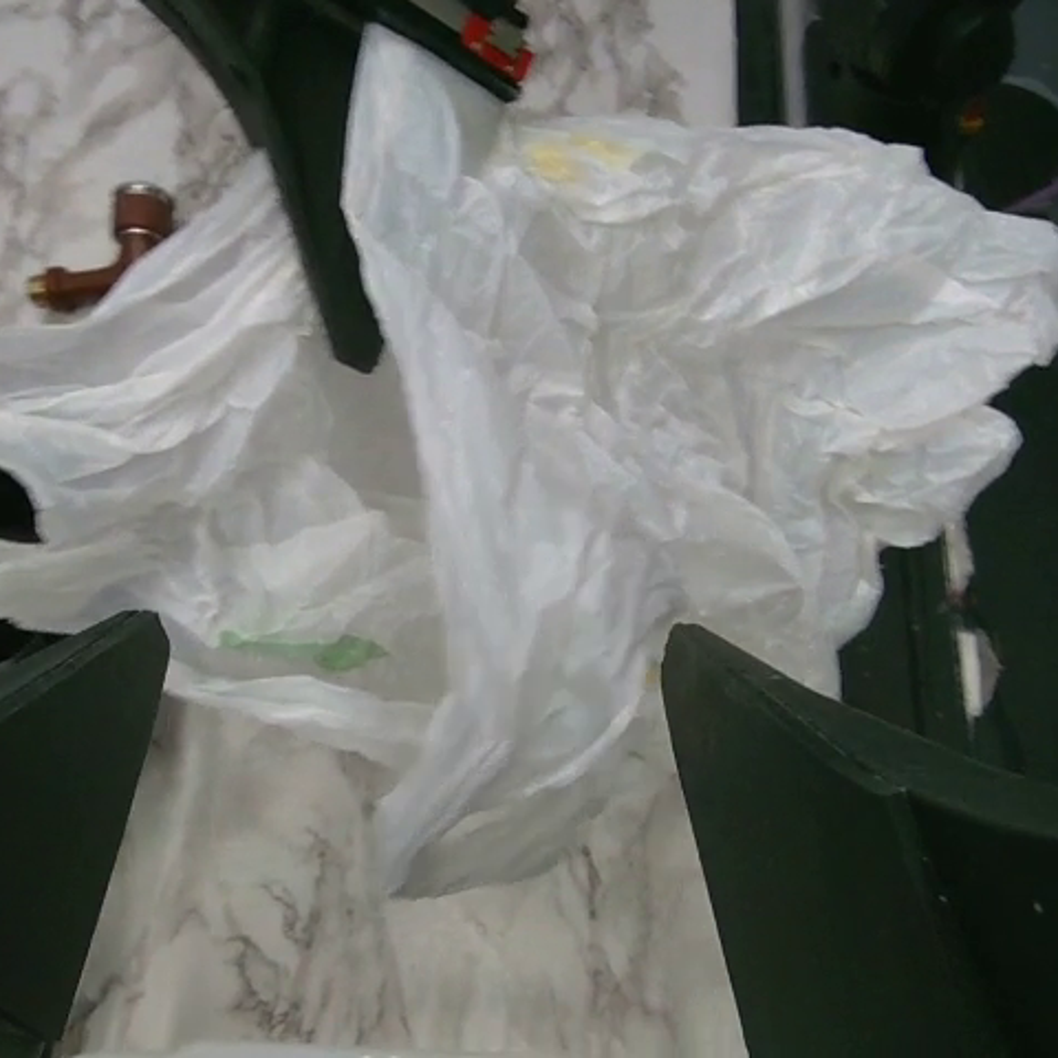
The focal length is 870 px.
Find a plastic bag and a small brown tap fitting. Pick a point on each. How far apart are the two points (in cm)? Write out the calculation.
Plastic bag: pixel (691, 373), depth: about 23.3 cm
Small brown tap fitting: pixel (142, 210), depth: about 51.7 cm
Difference in the image plane: about 29.1 cm
Depth difference = 51.7 - 23.3 = 28.4 cm
Straight-line distance = sqrt(difference in the image plane^2 + depth difference^2) = sqrt(29.1^2 + 28.4^2) = 40.7 cm
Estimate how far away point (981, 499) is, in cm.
40.5
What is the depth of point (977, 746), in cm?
37.0
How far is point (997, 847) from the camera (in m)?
0.060
